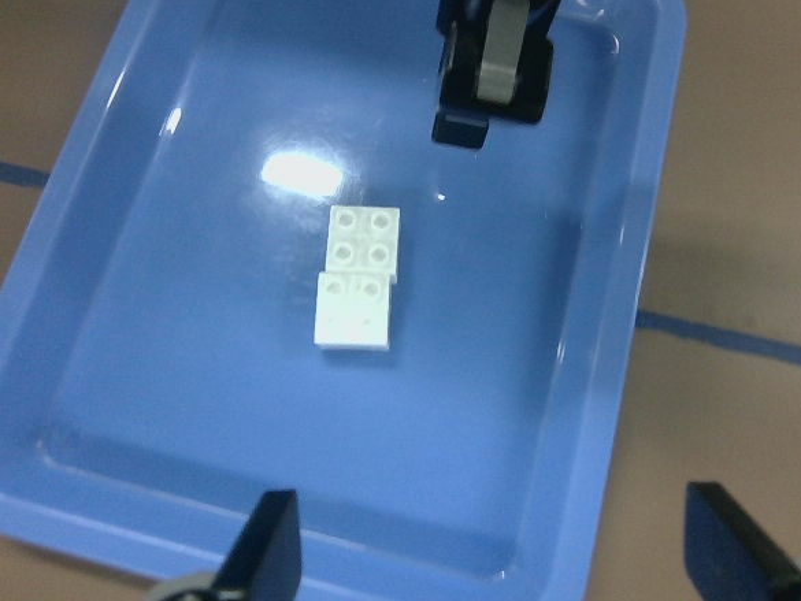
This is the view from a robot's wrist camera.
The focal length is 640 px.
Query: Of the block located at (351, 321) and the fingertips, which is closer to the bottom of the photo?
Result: The fingertips
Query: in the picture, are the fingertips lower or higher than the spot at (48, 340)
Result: Lower
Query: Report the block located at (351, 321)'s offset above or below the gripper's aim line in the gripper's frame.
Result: Up 0.9 inches
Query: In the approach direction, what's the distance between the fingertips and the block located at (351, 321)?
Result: 4.7 inches
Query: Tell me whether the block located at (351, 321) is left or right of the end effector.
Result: Left
